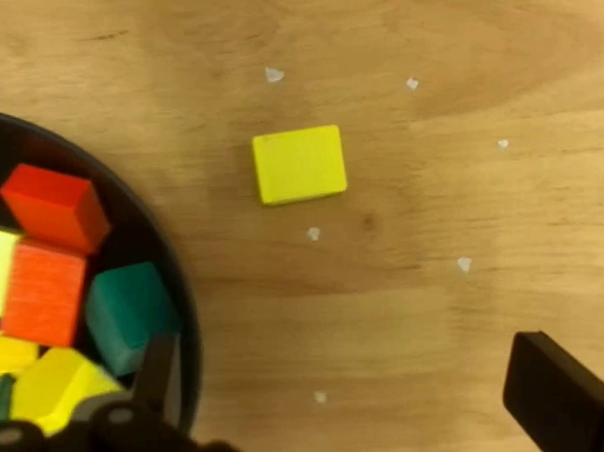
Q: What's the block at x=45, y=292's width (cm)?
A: 2.7cm, roughly.
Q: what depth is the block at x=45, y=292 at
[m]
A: 0.231m.
